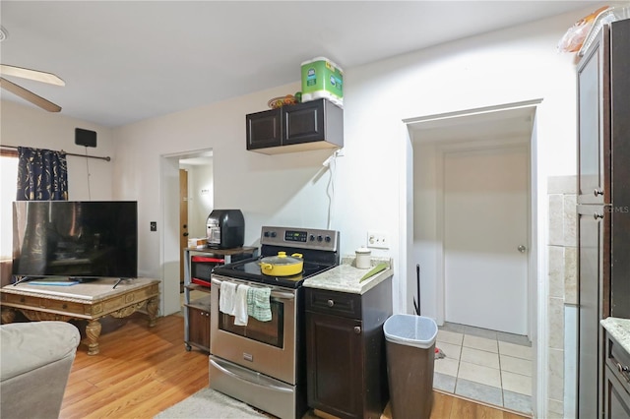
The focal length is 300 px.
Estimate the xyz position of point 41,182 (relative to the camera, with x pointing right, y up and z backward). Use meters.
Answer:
(-2.97, 0.29, -3.24)

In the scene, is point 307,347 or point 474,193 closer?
point 307,347

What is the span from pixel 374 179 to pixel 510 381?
1847mm

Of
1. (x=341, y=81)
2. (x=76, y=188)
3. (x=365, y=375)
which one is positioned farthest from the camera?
(x=76, y=188)

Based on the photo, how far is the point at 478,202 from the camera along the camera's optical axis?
319cm

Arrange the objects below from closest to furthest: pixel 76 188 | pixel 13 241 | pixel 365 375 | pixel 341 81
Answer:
1. pixel 365 375
2. pixel 341 81
3. pixel 13 241
4. pixel 76 188

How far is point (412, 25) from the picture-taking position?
1771 millimetres

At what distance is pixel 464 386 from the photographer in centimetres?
221

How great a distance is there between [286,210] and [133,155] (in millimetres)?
2444

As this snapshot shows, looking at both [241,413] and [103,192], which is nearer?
[241,413]

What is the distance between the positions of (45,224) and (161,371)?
1.96 meters

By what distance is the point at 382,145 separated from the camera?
2.19 m

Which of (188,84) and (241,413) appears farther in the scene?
(188,84)

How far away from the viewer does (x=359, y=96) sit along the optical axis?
2.27 meters

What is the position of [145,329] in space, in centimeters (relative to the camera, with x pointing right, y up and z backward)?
(-185, -132, -325)

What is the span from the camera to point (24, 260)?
301 centimetres

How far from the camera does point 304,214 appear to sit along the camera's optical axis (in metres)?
2.59

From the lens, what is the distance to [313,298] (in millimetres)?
1797

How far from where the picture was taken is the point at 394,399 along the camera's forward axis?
181cm

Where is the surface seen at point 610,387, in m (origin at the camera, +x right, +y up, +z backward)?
(1.19, -0.72, -1.20)

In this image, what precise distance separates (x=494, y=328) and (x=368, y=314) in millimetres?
2204

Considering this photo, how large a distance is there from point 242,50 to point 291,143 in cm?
71

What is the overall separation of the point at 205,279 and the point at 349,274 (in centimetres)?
142
